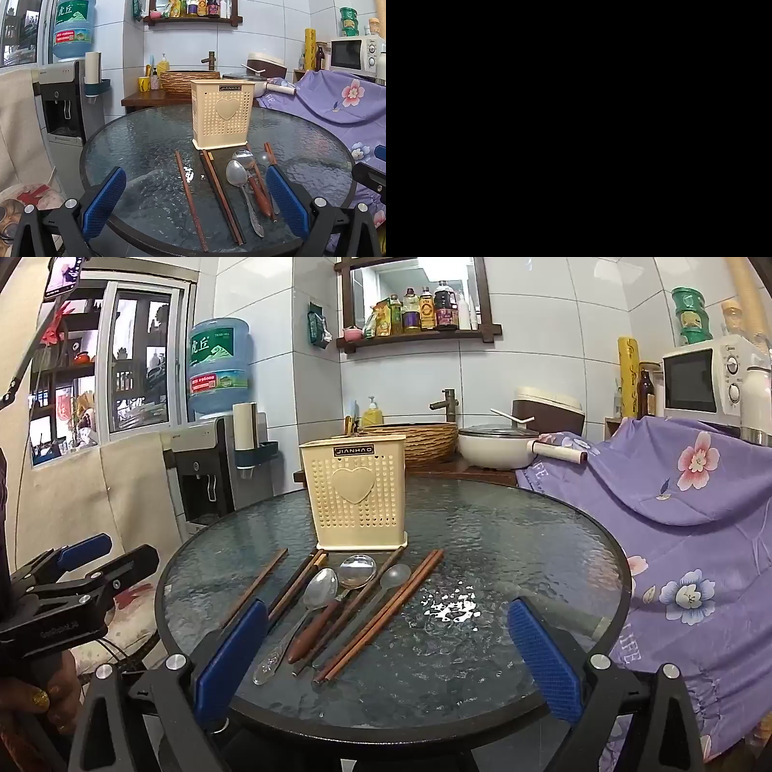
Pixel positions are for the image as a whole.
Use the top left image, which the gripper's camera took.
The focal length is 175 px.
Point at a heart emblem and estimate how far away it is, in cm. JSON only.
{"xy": [222, 113], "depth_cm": 38.5}
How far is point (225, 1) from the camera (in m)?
1.191
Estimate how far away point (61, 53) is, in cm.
72.3
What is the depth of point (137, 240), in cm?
16.2
